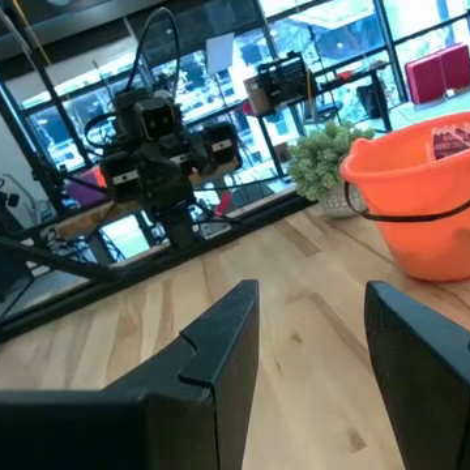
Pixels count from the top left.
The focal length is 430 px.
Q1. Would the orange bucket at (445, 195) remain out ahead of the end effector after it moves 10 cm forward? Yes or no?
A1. Yes.

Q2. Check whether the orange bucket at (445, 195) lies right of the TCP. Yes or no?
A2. Yes.

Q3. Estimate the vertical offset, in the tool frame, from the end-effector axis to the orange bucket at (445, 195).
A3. Down 3.8 cm.

